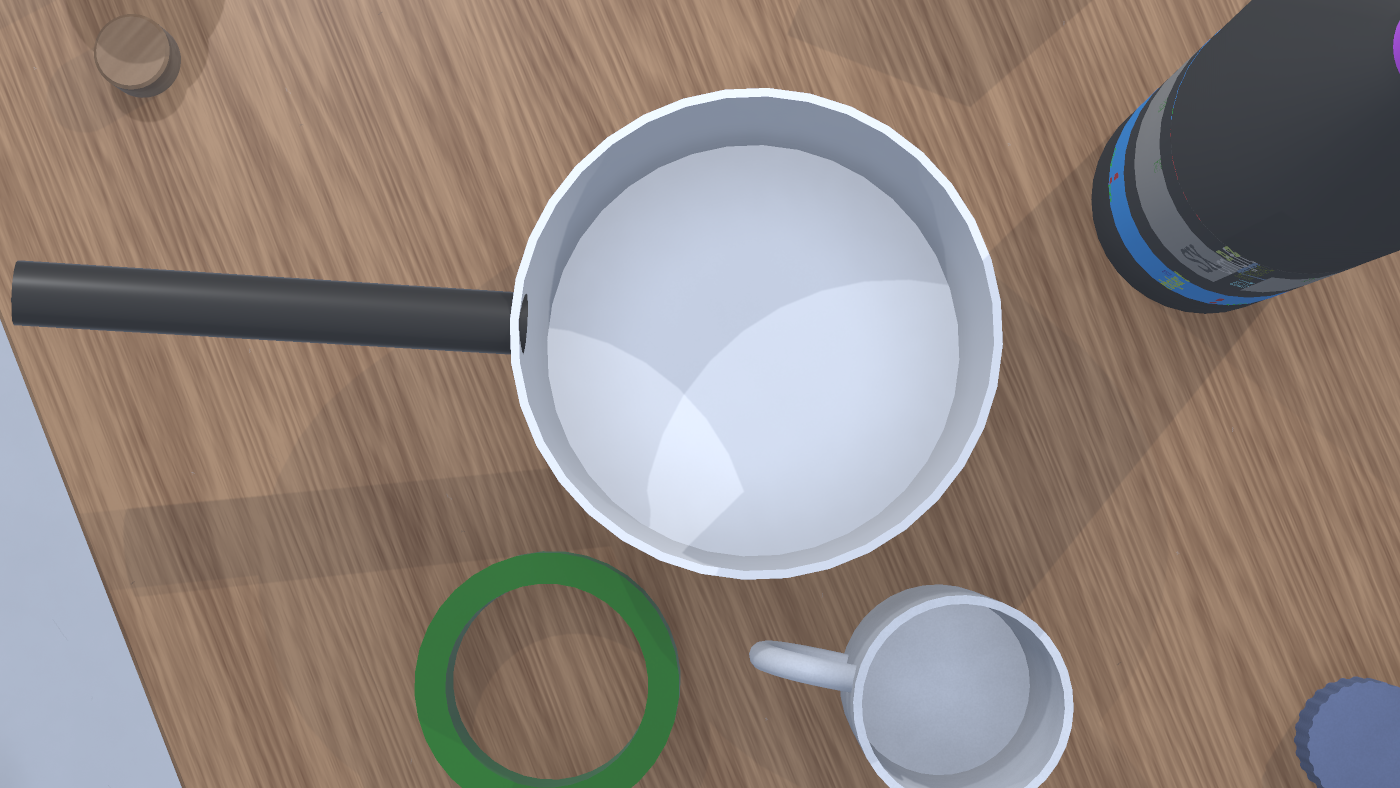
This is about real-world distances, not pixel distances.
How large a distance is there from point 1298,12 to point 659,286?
1.026ft

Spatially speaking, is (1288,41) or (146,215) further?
(146,215)

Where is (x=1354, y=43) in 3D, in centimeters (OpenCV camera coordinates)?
(17.2, -9.2, 58.7)

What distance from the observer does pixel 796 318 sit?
33.84 inches

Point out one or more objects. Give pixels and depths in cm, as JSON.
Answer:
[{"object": "mug", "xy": [944, 690], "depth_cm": 85.2}, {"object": "cylinder", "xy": [137, 55], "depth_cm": 85.1}]

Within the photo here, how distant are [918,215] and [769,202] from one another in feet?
0.194

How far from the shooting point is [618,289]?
861 millimetres

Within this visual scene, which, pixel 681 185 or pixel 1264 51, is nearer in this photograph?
pixel 1264 51

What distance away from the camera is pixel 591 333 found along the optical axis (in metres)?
0.860

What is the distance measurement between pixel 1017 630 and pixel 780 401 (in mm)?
125

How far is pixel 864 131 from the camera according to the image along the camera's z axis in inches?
30.85

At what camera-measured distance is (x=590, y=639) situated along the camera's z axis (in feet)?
2.818

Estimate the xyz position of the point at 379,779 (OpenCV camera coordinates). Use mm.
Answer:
(-123, 148, 858)

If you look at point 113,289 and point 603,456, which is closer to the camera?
point 113,289

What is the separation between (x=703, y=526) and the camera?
0.856 m

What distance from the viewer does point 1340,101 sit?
59.3 cm

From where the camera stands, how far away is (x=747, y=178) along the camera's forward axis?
2.829ft

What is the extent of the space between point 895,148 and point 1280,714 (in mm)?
270
